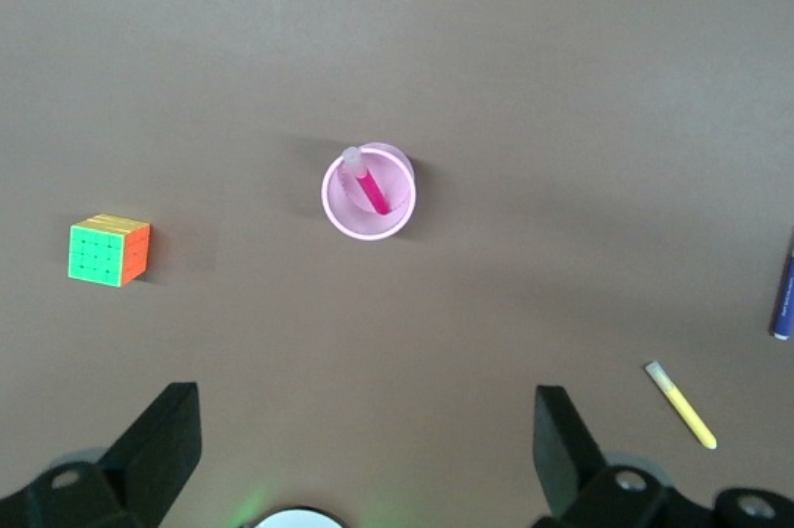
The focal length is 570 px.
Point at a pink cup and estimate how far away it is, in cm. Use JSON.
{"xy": [348, 207], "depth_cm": 61.5}
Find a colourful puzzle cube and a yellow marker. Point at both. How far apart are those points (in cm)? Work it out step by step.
Colourful puzzle cube: at (107, 244), depth ≈ 60.9 cm
Yellow marker: at (655, 368), depth ≈ 66.5 cm
Offset in the image plane ≈ 63.2 cm
Depth offset = 66.5 − 60.9 = 5.6 cm
Distance = √(offset in the image plane² + depth offset²) = √(63.2² + 5.6²) = 63.4 cm
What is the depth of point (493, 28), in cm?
60.3
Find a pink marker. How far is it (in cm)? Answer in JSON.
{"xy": [351, 156], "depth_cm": 53.1}
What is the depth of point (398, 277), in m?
0.663
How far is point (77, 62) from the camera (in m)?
0.630
